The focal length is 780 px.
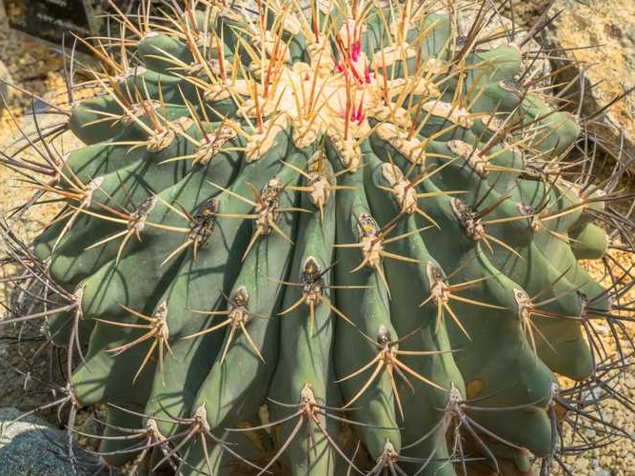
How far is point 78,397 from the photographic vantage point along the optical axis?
77.3 inches

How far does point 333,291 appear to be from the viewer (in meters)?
1.78

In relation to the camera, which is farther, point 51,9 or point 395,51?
point 51,9

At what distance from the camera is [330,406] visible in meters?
1.77

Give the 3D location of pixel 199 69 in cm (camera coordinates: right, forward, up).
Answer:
(-31, 207, 44)

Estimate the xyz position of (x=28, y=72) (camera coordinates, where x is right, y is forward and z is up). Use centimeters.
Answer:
(-152, 412, 87)

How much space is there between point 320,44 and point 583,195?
2.69ft

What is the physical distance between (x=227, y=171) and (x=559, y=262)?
910 millimetres

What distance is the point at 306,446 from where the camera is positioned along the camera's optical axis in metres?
1.71

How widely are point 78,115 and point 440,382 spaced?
50.0 inches

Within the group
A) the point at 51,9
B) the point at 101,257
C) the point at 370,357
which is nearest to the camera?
the point at 370,357

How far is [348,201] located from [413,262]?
0.71 feet

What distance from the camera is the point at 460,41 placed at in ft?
7.54

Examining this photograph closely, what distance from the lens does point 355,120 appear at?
1.89 m

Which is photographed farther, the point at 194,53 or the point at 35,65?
the point at 35,65

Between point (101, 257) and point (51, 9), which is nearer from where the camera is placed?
point (101, 257)

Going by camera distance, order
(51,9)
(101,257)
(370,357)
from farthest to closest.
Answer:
(51,9), (101,257), (370,357)

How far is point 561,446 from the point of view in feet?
6.69

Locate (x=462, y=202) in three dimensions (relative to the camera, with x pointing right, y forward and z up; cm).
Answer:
(33, 176, 8)

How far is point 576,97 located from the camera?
135 inches

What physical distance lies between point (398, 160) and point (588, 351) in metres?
0.75

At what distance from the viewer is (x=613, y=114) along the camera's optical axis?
10.7 feet

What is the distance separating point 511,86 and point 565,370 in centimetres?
77
